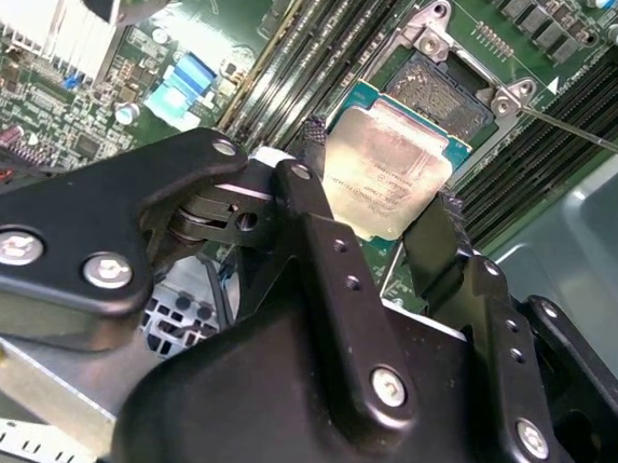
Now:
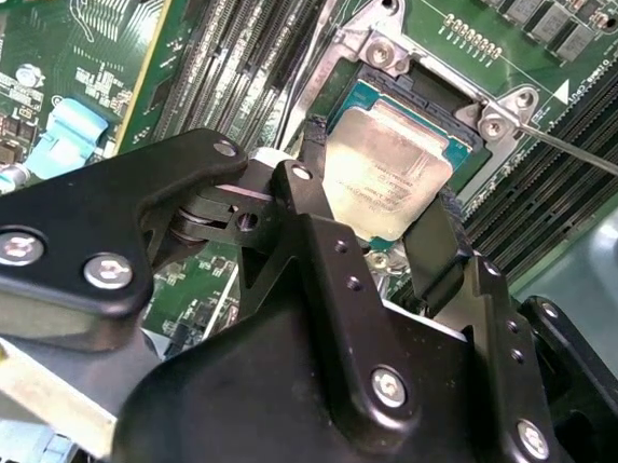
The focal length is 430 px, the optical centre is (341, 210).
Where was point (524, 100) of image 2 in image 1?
[526, 89]
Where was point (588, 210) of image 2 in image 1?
[563, 177]
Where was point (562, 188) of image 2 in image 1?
[546, 158]
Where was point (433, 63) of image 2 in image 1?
[464, 54]
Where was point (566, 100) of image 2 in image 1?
[555, 92]
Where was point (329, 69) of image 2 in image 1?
[390, 52]
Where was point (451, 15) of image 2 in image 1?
[481, 22]
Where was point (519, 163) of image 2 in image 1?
[517, 136]
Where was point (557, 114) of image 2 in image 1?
[547, 102]
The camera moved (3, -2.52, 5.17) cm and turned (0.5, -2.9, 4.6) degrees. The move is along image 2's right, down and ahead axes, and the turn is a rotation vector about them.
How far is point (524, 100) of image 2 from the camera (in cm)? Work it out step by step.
Match in image 1: (526, 89)
Lens distortion: small
Corrected for the turn = (526, 89) rotated by (-0.5, 2.9, -4.6) degrees = (541, 75)
Disparity in y = 75 - 100 = -25 px
Pixels from centre = 75 - 210 = -135 px
Depth = (focal length · move down - pixels from centre · move ahead) / disparity = (430 · (-2.52) - (-135) · 5.17) / (-25) = (-1083.6 - (-697.95)) / (-25) = -385.65 / (-25) = 15.4 cm
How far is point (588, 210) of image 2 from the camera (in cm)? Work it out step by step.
Match in image 1: (563, 177)
Lens distortion: small
Corrected for the turn = (563, 177) rotated by (-0.5, 2.9, -4.6) degrees = (588, 161)
Disparity in y = 161 - 210 = -49 px
Pixels from centre = 161 - 210 = -49 px
Depth = (focal length · move down - pixels from centre · move ahead) / disparity = (430 · (-2.52) - (-49) · 5.17) / (-49) = (-1083.6 - (-253.33)) / (-49) = -830.27 / (-49) = 16.9 cm
